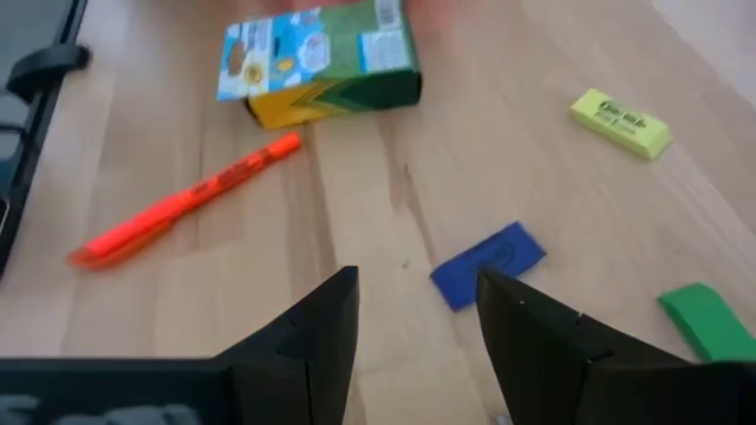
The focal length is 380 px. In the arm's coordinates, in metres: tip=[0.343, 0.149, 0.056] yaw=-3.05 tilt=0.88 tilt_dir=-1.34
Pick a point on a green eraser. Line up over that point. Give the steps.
Green eraser: at (709, 320)
Going straight down, the gripper lands at: (427, 330)
Gap right in the image: about 0.113 m
Gap up in the image: about 0.001 m
Image right, in the arm's axes = (cos(yaw), sin(yaw)) = (cos(-3.05), sin(-3.05)) = (-0.996, -0.091)
Image up, in the arm's axes = (-sin(yaw), cos(yaw)) = (0.091, -0.996)
Move = gap right * image right + gap up * image up = 0.113 * (-0.996, -0.091) + 0.001 * (0.091, -0.996) = (-0.112, -0.011) m
New position = tip + move = (0.343, 0.149) + (-0.112, -0.011) = (0.231, 0.138) m
Distance to move = sqrt((-0.112)^2 + (-0.011)^2) = 0.113 m
Already lined up (within 0.02 m)? 0.113 >= 0.02, so no
